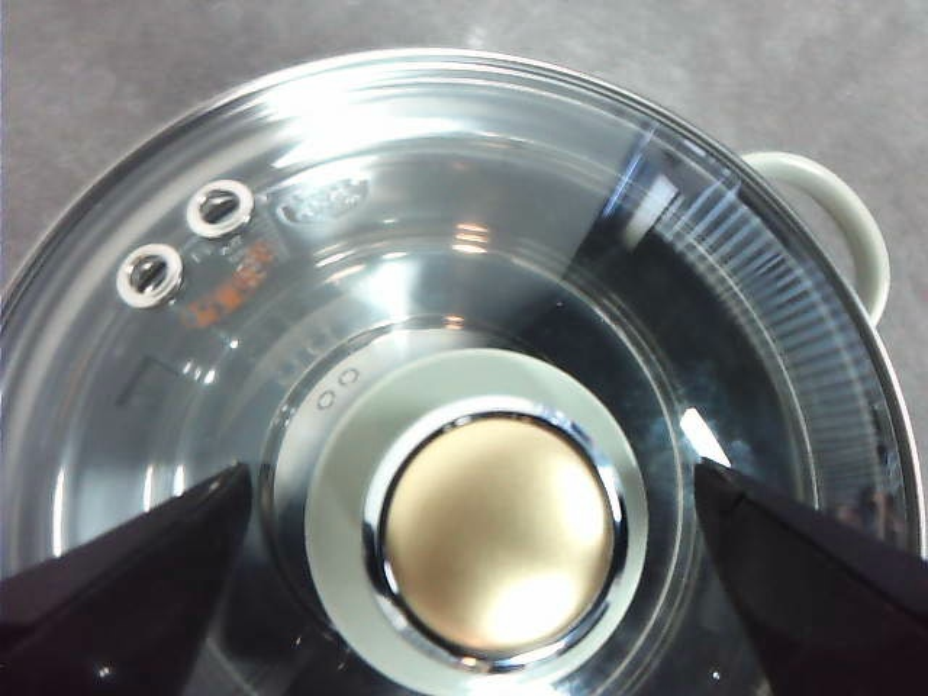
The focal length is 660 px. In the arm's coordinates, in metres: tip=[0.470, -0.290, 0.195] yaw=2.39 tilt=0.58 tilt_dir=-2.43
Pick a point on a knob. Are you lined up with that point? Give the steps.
Knob: at (493, 528)
Spot straight below the gripper: (474, 481)
Error right in the image ≈ 0.002 m
Error up in the image ≈ -0.008 m
Image right, in the arm's axes = (cos(yaw), sin(yaw)) = (cos(2.39), sin(2.39)) = (-0.731, 0.683)
Image up, in the arm's axes = (-sin(yaw), cos(yaw)) = (-0.683, -0.731)
Move = error right × image right + error up × image up = 0.002 × (-0.731, 0.683) + (-0.008) × (-0.683, -0.731) = (0.004, 0.007) m
Goal = tip + move = (0.470, -0.290) + (0.004, 0.007) = (0.474, -0.283) m
Length of the move = √(0.004² + 0.007²) = 0.008 m
Lined up (within 0.02 m)? 0.008 < 0.02, so yes
